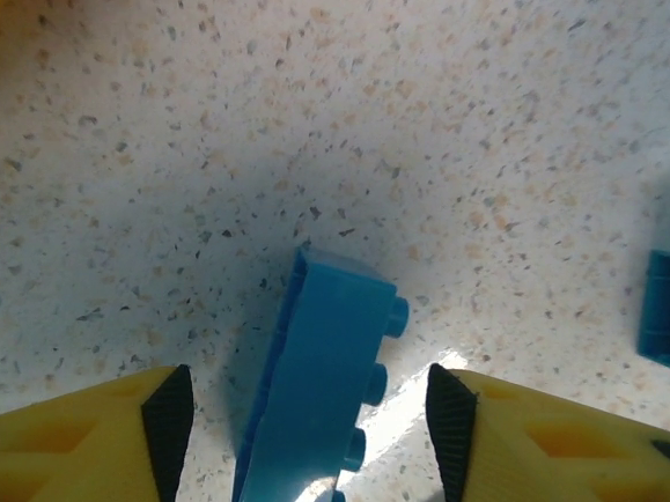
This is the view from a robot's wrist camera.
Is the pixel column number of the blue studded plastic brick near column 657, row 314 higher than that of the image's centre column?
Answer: yes
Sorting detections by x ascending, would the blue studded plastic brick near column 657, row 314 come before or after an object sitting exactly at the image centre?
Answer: after
